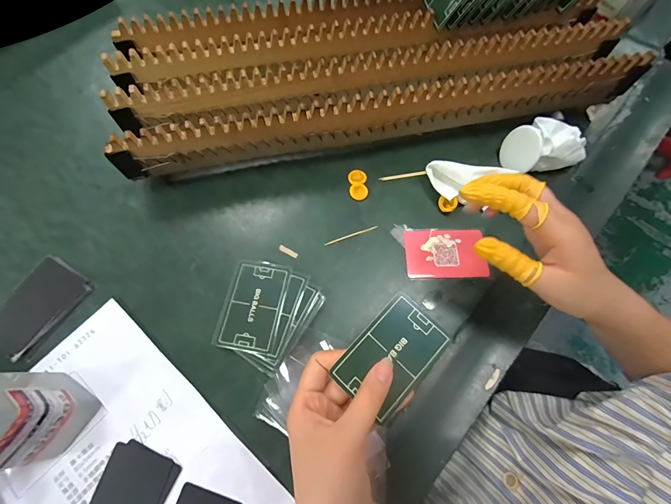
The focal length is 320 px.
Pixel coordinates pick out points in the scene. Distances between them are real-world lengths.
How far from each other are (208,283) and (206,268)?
1.7 cm

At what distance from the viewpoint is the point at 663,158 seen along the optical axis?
3.940 feet

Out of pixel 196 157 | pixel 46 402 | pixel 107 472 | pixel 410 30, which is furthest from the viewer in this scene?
pixel 410 30

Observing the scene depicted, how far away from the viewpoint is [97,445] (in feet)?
0.925

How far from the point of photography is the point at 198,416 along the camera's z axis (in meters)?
0.288

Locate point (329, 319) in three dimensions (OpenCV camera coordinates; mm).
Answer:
(-6, 67, 318)

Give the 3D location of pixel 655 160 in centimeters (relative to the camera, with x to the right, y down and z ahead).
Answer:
(120.1, -34.4, 120.6)

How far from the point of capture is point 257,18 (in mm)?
381

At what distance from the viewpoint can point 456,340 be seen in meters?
0.326

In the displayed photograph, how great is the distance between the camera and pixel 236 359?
0.997 feet

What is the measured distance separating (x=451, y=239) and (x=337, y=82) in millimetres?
215

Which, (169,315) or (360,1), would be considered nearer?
(169,315)

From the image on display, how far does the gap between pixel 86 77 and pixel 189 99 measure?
8.27 inches

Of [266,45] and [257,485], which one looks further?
[266,45]

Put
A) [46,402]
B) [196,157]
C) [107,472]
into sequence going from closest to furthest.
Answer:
[46,402], [107,472], [196,157]

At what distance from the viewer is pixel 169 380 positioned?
30.0 centimetres

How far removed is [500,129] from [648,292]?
1149mm

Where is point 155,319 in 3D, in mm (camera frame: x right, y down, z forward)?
(-178, 67, 320)

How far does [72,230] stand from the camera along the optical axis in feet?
1.176

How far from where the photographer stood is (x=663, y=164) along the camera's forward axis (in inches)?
47.91

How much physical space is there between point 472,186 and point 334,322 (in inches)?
6.87

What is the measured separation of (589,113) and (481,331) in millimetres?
332
